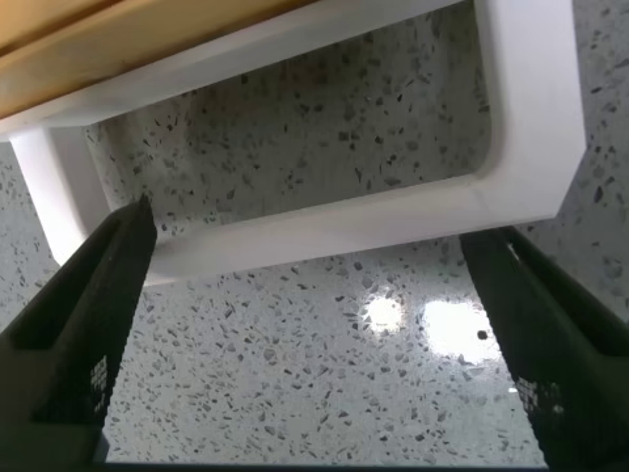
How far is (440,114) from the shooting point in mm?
135

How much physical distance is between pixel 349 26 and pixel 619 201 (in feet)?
0.312

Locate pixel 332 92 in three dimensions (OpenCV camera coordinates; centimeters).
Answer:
(0.5, -4.6, 13.9)

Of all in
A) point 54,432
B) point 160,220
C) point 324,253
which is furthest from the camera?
point 160,220

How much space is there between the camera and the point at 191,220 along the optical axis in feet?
0.525

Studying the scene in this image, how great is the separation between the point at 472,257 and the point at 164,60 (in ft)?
0.308

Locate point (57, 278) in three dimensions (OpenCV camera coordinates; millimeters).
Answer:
(-54, 9, 84)

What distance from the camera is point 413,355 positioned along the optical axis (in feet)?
0.512

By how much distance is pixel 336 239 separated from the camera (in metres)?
0.108

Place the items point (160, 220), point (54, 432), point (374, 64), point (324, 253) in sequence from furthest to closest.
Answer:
point (160, 220)
point (374, 64)
point (324, 253)
point (54, 432)

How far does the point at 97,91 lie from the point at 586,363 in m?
0.115

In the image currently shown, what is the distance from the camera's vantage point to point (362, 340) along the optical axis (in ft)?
0.521

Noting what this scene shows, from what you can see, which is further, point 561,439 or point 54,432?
point 561,439

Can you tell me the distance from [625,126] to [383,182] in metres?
0.068

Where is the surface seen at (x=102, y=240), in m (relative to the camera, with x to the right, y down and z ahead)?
(-0.050, 0.001, 0.096)

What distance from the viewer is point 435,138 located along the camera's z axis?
5.38 inches

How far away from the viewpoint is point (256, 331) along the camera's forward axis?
6.55 inches

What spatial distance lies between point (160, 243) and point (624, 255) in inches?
5.46

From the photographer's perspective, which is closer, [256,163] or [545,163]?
[545,163]

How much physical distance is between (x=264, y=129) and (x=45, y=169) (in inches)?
2.75

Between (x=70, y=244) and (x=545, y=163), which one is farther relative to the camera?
(x=70, y=244)

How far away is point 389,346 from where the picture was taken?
15.7cm

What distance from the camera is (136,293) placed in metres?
0.106
